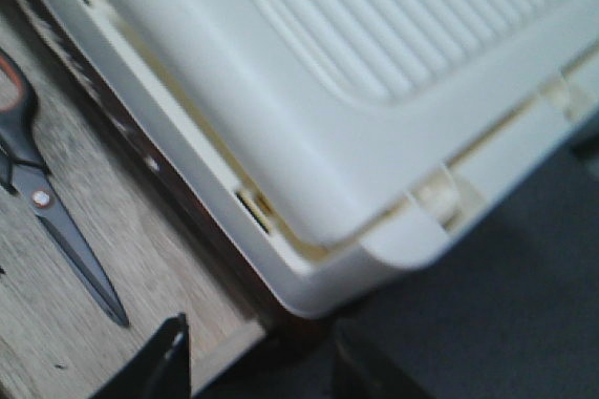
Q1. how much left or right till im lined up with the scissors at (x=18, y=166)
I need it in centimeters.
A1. left 12.3 centimeters

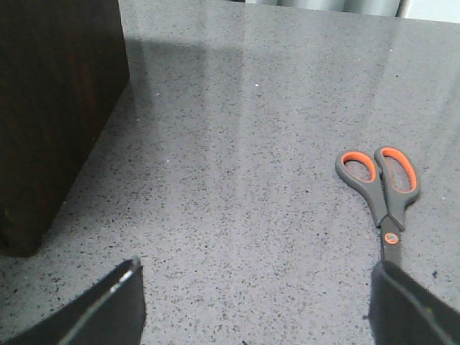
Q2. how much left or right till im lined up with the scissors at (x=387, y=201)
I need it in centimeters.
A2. right 11.4 centimeters

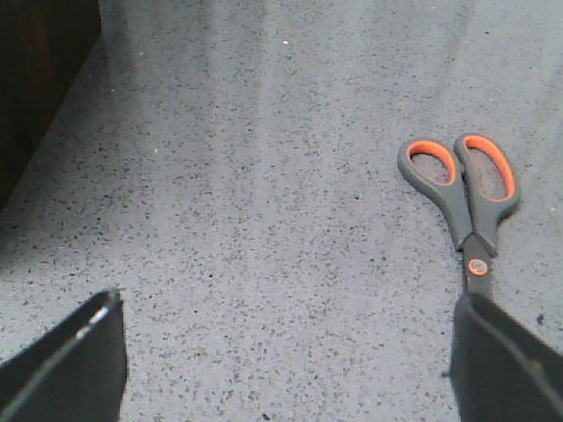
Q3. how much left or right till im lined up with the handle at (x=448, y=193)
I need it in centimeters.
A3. right 9.9 centimeters

